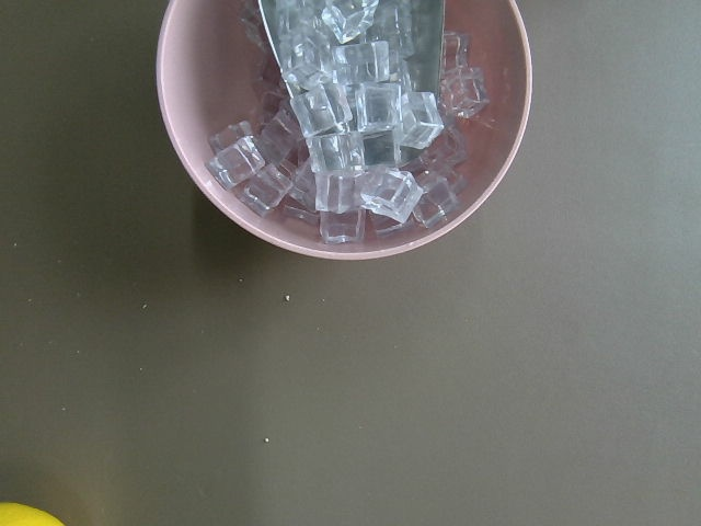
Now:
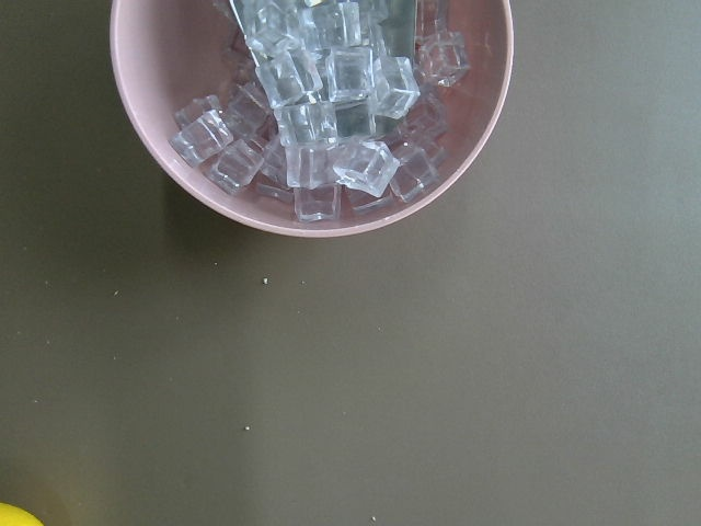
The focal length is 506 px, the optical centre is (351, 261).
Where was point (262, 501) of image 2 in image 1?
[278, 512]
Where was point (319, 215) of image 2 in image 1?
[343, 237]
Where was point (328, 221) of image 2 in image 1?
[351, 244]
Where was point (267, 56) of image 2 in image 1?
[301, 88]
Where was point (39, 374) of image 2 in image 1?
[68, 382]
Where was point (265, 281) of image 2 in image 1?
[287, 298]
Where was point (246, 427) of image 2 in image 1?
[266, 439]
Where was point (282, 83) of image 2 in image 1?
[314, 114]
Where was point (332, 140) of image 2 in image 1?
[359, 168]
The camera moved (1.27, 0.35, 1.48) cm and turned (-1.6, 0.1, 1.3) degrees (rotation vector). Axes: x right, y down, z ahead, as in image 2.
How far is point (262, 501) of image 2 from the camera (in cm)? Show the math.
Same point in image 1: (278, 512)
Lens distortion: small
Without the rotation = (278, 512) rotated by (1.6, -0.1, -1.3) degrees = (284, 496)
Disparity in x = 284 - 262 = 22 px
Pixels from centre = 284 - 351 = -67 px
Depth = (focal length * move right - pixels from centre * move ahead) / disparity = (506 * 1.27 - (-67) * 1.48) / 22 = (642.62 - (-99.16)) / 22 = 741.78 / 22 = 33.7 cm
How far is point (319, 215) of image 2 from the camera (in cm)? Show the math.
Same point in image 1: (343, 237)
Lens distortion: small
Without the rotation = (343, 237) rotated by (1.6, -0.1, -1.3) degrees = (341, 223)
Disparity in x = 341 - 319 = 22 px
Pixels from centre = 341 - 351 = -10 px
Depth = (focal length * move right - pixels from centre * move ahead) / disparity = (506 * 1.27 - (-10) * 1.48) / 22 = (642.62 - (-14.8)) / 22 = 657.42 / 22 = 29.9 cm
